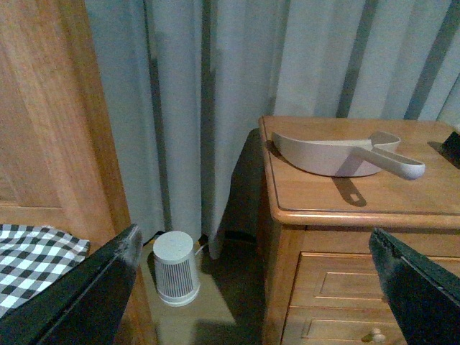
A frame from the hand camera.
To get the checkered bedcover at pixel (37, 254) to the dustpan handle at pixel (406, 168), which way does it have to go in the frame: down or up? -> Up
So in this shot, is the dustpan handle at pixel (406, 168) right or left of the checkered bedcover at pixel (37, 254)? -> Right
